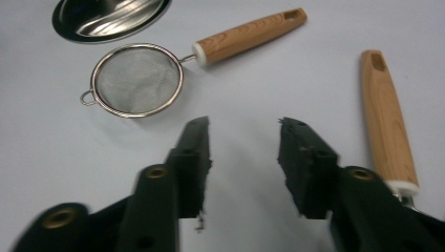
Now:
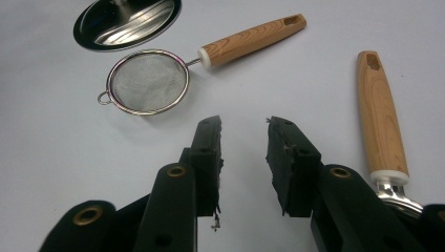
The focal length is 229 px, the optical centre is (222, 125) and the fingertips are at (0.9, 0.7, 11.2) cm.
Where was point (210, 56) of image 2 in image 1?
[206, 52]
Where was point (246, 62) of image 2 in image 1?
[243, 59]
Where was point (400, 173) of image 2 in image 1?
[410, 184]
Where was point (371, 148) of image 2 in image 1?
[378, 156]
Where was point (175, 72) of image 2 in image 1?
[168, 69]
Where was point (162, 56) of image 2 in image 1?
[152, 51]
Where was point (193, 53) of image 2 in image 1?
[187, 48]
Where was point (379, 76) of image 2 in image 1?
[385, 78]
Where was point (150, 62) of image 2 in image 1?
[139, 57]
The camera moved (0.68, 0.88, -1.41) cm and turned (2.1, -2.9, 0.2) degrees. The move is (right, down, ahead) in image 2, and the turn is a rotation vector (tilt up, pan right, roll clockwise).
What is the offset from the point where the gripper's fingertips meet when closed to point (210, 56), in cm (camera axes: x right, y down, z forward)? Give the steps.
Same point in image 1: (206, 52)
Lens distortion: small
Without the rotation = (206, 52) rotated by (-2.1, 2.9, -0.2) degrees = (217, 61)
Parallax in x = 217 - 210 = 7 px, too small to triangulate
Depth ≈ 20.4 cm
Right of the camera = (x - centre x) * depth / focal length = (210 - 222) * 20.4 / 229 = -1.1 cm
Down from the camera = (y - centre y) * depth / focal length = (56 - 125) * 20.4 / 229 = -6.1 cm
Offset = (right, down, depth) - fingertips = (-1.1, -6.1, 20.4) - (0.9, 0.7, 11.2) = (-2.0, -6.8, 9.2) cm
Would closing now pinch that exact spot? no
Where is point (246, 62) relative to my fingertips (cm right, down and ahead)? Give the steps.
Same point in image 1: (243, 59)
Lens distortion: small
Without the rotation = (243, 59) rotated by (-2.1, 2.9, -0.2) degrees = (254, 68)
Parallax in x = 254 - 246 = 8 px, too small to triangulate
Depth ≈ 22.9 cm
Right of the camera = (x - centre x) * depth / focal length = (246 - 222) * 22.9 / 229 = 2.4 cm
Down from the camera = (y - centre y) * depth / focal length = (62 - 125) * 22.9 / 229 = -6.3 cm
Offset = (right, down, depth) - fingertips = (2.4, -6.3, 22.9) - (0.9, 0.7, 11.2) = (1.5, -7.0, 11.7) cm
Would closing now pinch that exact spot? no
